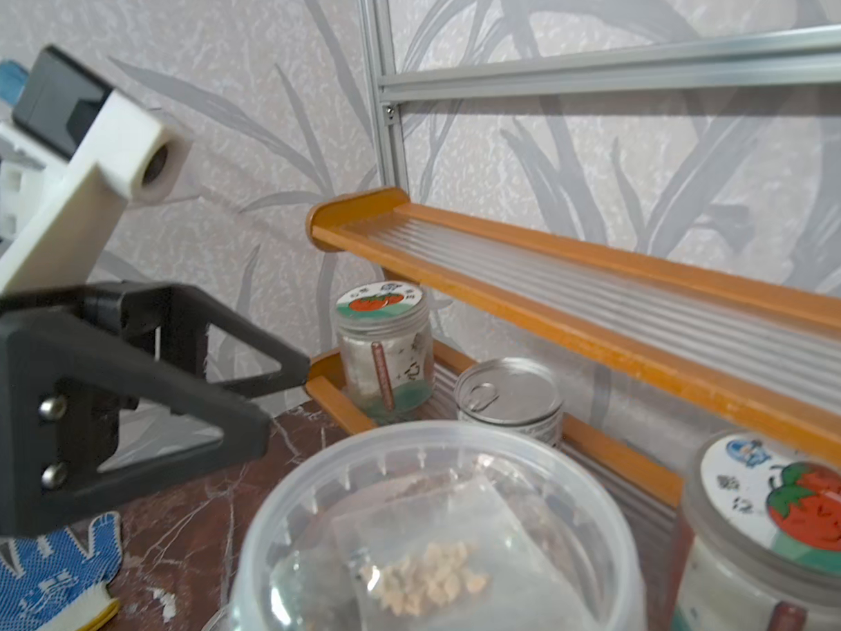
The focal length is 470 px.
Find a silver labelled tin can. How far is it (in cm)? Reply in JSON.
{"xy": [507, 392], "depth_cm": 32.1}
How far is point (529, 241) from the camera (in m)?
0.332
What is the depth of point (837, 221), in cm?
35.2
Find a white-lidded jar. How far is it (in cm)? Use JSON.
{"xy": [802, 553], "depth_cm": 17.1}
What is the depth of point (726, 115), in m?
0.384
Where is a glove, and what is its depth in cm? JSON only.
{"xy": [42, 602], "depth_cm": 46.8}
